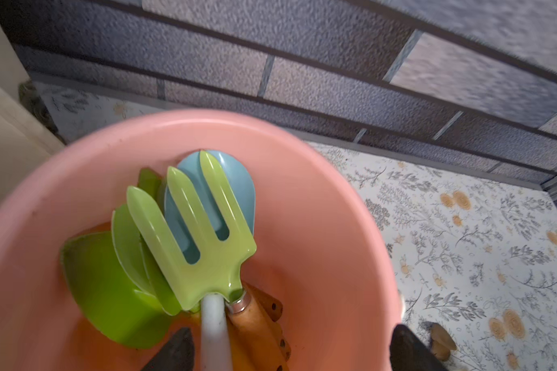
1. would 2 inches of forward travel leave the gripper short of the blue trowel blade located at (x=245, y=185)
(a) Yes (b) No
a
2. do i go right to grab the blue trowel blade located at (x=245, y=185)?
(a) No (b) Yes
a
